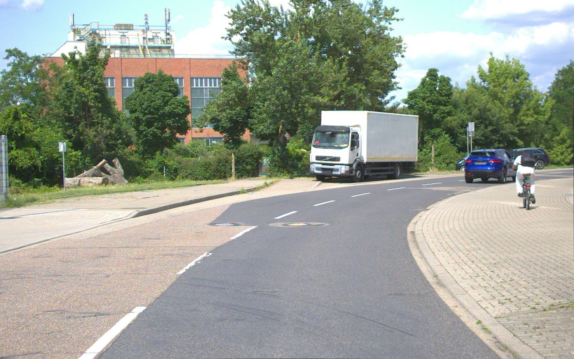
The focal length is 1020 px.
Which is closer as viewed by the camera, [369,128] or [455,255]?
[455,255]

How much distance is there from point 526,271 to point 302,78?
3907 cm

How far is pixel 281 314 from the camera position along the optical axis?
33.1ft

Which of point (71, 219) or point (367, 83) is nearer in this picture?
point (71, 219)

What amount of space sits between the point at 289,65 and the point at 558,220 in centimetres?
3065

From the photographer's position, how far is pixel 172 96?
6912cm

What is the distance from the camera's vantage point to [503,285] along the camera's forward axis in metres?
12.4

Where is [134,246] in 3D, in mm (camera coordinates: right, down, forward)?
(-2648, 1221, 17955)

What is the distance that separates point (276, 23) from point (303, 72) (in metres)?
5.35

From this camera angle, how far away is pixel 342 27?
5536cm

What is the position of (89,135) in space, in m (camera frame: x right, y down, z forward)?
(-12.17, -2.49, 63.69)

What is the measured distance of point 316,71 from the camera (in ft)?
172

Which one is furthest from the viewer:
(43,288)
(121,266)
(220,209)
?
(220,209)

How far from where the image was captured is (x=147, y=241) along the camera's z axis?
736 inches

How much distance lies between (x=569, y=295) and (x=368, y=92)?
46202 millimetres

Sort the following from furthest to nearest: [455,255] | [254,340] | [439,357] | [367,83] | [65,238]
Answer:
[367,83] > [65,238] > [455,255] > [254,340] > [439,357]

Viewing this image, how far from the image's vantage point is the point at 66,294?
38.4 feet

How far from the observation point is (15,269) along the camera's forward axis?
1452 centimetres

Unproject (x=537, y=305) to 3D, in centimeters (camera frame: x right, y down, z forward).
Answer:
(265, 135, 1072)

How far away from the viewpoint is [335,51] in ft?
195

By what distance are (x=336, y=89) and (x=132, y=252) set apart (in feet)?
120

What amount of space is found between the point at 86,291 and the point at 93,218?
42.4 ft

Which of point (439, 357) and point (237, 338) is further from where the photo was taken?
point (237, 338)
